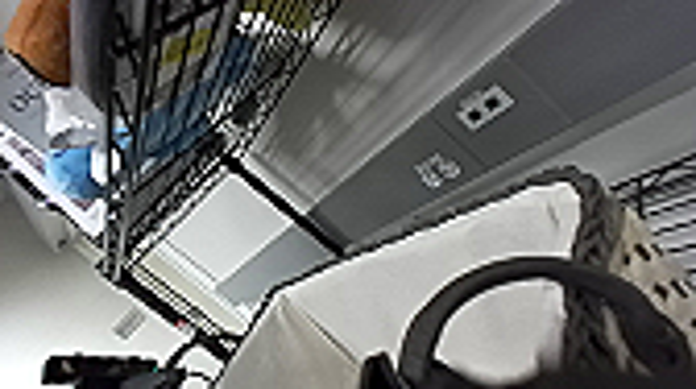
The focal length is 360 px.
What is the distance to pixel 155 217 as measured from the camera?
1.974ft

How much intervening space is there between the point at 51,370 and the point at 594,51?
0.650 meters

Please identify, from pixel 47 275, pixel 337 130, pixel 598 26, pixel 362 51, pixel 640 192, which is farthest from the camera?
pixel 47 275

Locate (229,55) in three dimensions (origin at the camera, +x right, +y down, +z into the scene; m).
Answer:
(-0.110, -0.144, 0.367)

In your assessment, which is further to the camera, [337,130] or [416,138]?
[337,130]

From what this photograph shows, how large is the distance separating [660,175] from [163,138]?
0.565m

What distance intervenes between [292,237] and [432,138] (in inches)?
20.98

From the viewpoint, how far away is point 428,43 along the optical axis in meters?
0.489

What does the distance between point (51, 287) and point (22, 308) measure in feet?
0.584

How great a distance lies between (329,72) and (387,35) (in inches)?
4.94

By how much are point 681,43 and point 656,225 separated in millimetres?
289

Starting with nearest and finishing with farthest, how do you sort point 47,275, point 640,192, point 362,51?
1. point 640,192
2. point 362,51
3. point 47,275

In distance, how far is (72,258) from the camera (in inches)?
95.76

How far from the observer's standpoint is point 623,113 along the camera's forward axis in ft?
1.424

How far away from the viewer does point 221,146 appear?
25.71 inches

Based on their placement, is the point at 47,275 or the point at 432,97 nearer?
the point at 432,97

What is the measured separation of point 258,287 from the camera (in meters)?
1.279

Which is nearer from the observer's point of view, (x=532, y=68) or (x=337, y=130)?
(x=532, y=68)

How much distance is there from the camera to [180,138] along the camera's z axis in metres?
0.403

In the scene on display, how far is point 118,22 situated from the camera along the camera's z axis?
0.194 m

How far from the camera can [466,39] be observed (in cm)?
46.0

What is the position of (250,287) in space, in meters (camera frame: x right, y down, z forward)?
(-0.320, 0.330, 1.325)

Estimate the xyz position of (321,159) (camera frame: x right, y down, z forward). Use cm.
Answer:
(-3.5, -8.0, 75.0)
